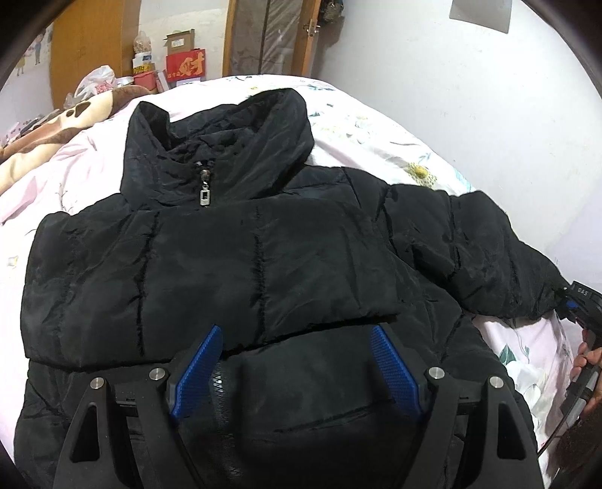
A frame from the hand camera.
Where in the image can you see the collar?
(222, 151)

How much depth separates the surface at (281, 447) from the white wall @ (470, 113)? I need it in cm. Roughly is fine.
58cm

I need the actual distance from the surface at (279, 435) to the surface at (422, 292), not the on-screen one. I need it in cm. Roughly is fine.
16cm

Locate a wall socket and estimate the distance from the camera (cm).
not visible

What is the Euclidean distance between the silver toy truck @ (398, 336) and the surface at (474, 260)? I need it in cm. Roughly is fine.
can't see any silver toy truck

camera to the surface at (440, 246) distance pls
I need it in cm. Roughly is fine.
19cm

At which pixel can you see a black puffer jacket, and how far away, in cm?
(233, 263), 17cm

